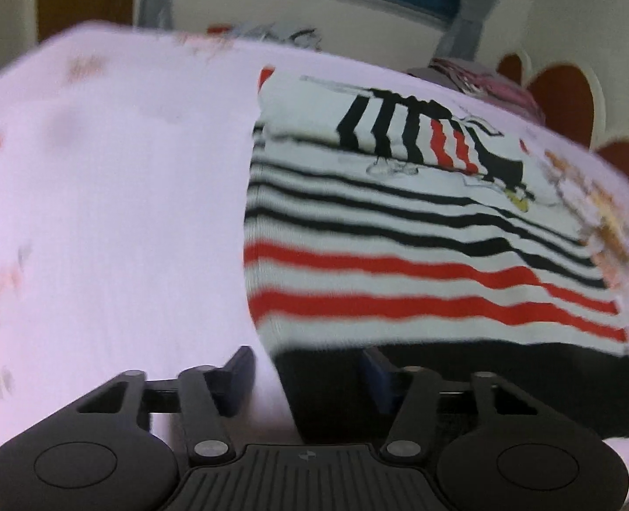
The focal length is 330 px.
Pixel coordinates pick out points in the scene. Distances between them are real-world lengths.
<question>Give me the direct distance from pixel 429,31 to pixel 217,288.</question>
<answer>About 2247 millimetres</answer>
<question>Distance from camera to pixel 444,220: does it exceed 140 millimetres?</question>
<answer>Yep</answer>
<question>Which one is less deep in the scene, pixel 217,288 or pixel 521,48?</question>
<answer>Pixel 217,288</answer>
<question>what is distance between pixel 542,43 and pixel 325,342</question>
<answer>About 2283 millimetres</answer>
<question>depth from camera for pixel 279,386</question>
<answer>About 156 millimetres</answer>
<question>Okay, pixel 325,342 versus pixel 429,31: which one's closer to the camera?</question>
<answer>Pixel 325,342</answer>
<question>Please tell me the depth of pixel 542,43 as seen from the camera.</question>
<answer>About 1331 millimetres</answer>
